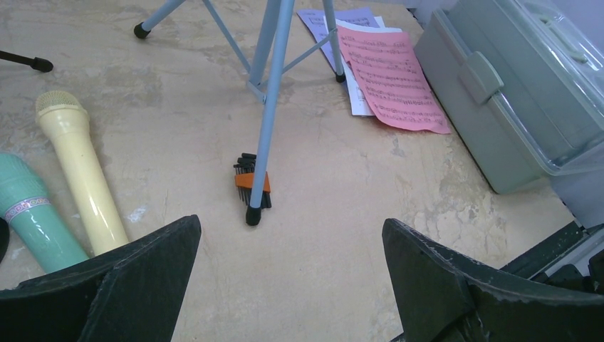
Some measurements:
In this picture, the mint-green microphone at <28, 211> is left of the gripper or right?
left
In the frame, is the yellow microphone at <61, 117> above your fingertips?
yes
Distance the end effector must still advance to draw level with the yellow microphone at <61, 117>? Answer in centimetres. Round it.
19 cm
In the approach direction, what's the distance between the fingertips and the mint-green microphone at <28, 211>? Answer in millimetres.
83 mm
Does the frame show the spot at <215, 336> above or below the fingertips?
below
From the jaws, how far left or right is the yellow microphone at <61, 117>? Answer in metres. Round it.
0.26 m to the left
